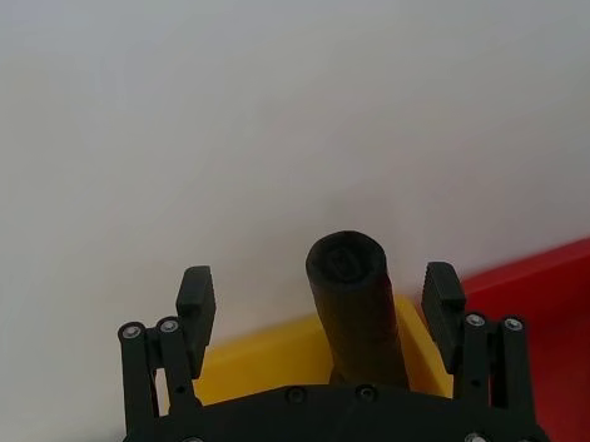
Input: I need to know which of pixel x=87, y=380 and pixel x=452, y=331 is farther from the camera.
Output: Pixel x=87, y=380.
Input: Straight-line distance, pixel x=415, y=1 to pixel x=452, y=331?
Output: 7.1 inches.
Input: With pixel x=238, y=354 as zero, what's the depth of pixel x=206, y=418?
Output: -10.0 inches.
